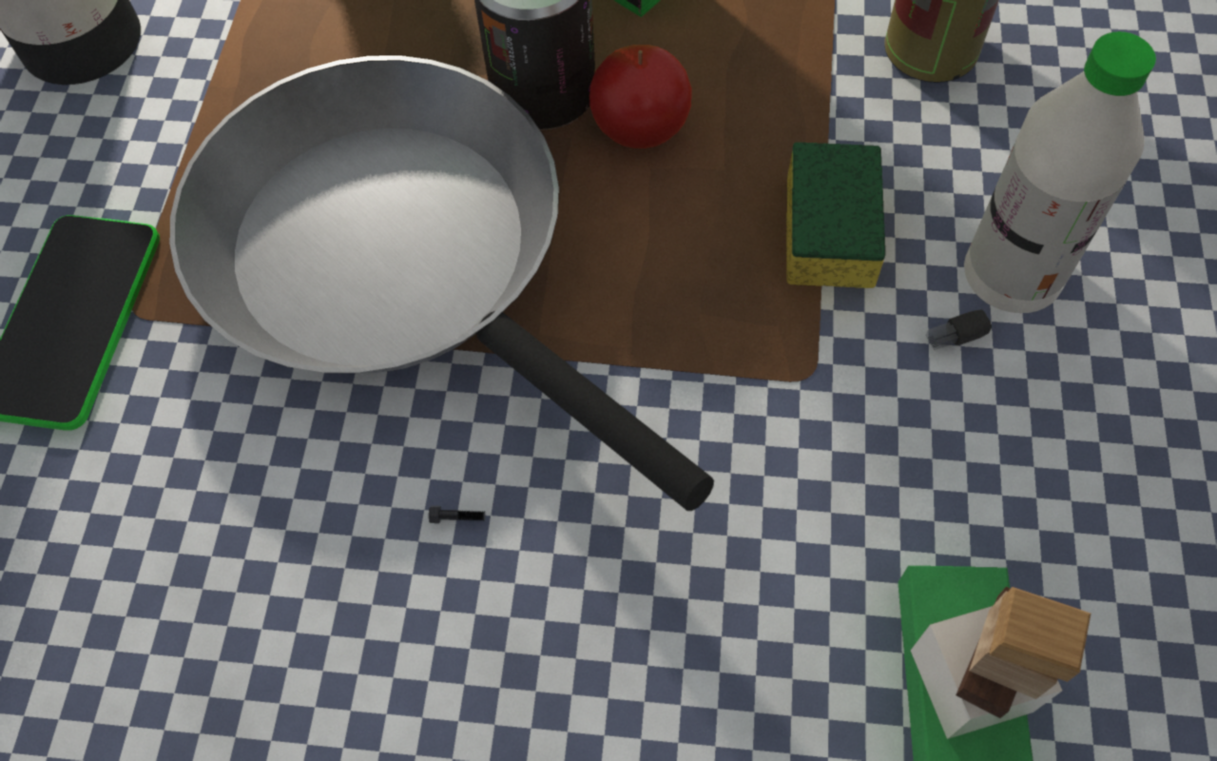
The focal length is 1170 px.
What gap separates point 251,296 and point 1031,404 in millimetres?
485

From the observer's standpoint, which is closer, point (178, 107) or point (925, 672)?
point (925, 672)

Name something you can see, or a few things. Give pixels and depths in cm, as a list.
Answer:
- phone [71, 319]: 72.9 cm
- block [1040, 634]: 48.7 cm

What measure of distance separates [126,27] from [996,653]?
2.338 feet

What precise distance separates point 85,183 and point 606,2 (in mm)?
387

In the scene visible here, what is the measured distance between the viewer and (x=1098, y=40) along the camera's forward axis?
57.4cm

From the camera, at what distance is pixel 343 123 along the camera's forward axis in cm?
79.4

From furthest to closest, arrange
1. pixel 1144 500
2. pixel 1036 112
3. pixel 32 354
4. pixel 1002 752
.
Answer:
pixel 32 354, pixel 1144 500, pixel 1036 112, pixel 1002 752

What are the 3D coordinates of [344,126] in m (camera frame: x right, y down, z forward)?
(-0.180, -0.173, 0.796)

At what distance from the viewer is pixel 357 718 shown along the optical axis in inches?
24.34

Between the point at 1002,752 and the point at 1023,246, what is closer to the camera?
the point at 1002,752

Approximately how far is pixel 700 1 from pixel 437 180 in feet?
0.799

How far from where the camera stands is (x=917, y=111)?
80.1 centimetres

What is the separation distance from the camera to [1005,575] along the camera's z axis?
61.3cm

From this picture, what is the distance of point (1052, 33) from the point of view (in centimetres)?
83.1

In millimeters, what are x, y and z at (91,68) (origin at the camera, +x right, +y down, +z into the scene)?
(-366, -221, 826)

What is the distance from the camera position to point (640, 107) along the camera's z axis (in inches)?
29.21

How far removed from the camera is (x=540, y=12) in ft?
2.314
